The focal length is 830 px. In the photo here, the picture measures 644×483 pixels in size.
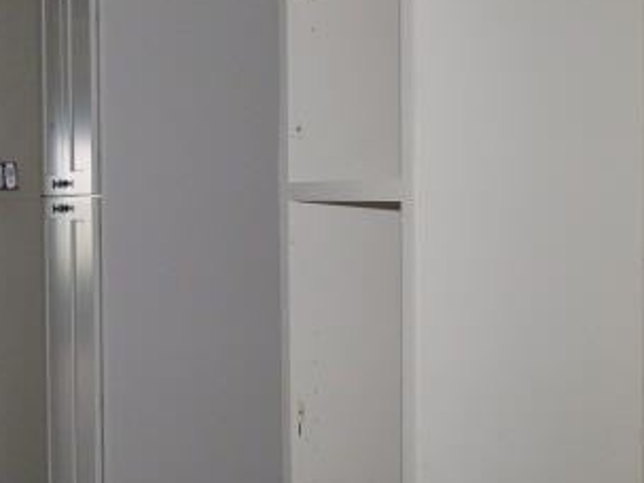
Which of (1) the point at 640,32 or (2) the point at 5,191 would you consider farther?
(2) the point at 5,191

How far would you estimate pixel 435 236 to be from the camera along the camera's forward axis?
1136mm

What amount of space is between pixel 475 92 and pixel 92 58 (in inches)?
59.8

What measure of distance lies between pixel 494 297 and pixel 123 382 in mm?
1505

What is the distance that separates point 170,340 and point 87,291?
0.28 meters

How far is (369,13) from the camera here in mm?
1476

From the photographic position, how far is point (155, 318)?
247cm

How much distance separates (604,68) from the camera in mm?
1327

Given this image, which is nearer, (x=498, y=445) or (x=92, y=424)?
(x=498, y=445)

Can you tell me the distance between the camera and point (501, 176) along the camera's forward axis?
1198 millimetres

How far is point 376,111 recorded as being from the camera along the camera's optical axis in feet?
4.94

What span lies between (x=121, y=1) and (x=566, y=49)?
1.51 metres

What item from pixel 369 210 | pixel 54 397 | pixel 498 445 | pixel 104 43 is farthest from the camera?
pixel 54 397

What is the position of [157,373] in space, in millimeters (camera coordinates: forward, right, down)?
(2473, -485, 391)

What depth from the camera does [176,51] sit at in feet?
8.07

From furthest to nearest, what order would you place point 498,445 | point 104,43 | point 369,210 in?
1. point 104,43
2. point 369,210
3. point 498,445

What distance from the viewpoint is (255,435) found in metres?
2.65

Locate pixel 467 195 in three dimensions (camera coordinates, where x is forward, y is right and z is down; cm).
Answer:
(116, 20, -6)

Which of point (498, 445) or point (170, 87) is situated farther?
point (170, 87)

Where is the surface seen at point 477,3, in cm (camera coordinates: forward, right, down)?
(116, 22, -33)

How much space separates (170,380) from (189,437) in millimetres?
192

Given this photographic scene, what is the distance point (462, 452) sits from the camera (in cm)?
119

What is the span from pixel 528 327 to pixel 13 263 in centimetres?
242
